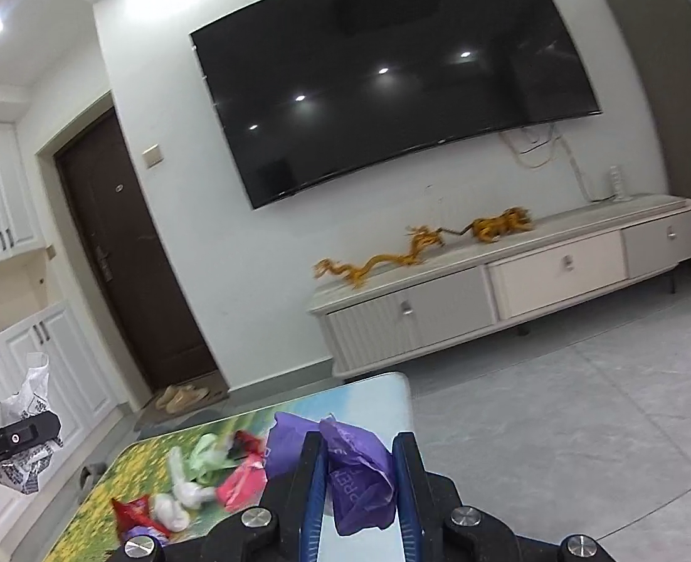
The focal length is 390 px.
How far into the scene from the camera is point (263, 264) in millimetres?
1635

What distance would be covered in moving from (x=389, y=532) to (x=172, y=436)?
1.654 feet

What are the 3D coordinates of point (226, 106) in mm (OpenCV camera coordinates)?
(-481, -729, 1415)

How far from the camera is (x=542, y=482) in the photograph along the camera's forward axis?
74.0 cm

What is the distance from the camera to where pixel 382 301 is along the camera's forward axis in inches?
52.57

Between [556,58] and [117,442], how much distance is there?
3.042 metres

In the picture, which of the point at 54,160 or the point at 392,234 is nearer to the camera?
the point at 392,234

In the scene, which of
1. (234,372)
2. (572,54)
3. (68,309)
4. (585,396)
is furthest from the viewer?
(68,309)

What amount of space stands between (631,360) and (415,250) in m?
0.897

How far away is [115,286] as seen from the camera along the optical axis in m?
2.380

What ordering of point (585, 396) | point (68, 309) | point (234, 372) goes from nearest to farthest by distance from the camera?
point (585, 396)
point (234, 372)
point (68, 309)

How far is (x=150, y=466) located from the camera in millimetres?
543

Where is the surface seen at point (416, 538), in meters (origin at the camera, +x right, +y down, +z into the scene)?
(0.015, 0.055, 0.069)

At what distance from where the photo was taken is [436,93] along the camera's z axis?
1.382m

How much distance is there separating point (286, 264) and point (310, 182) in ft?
1.200

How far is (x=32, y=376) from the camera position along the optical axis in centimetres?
19.1

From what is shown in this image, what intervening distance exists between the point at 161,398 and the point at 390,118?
2019 mm

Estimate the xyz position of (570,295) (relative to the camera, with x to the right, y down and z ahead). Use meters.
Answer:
(0.861, 0.024, 1.306)

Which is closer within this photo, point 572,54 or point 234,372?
point 572,54

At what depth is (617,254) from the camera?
1249mm

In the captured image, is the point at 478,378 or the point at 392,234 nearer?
the point at 478,378

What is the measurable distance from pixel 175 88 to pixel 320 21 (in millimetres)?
691

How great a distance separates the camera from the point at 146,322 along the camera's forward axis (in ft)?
7.940
